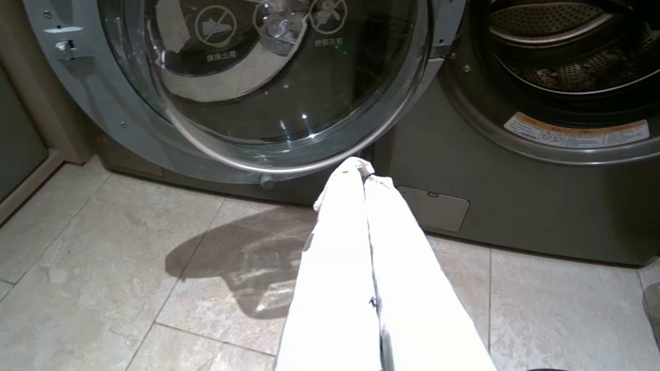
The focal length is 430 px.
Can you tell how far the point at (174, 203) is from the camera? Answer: 113.6 centimeters
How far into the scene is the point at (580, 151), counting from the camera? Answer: 82.2 centimeters
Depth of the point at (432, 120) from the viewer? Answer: 83.8 centimeters
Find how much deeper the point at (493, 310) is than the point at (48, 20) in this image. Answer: 45.7 centimeters
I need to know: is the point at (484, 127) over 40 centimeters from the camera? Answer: yes
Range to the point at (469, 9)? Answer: 72.4 centimeters
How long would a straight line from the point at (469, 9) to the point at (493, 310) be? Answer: 61.8 centimeters
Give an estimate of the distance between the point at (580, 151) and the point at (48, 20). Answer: 87.0 centimeters
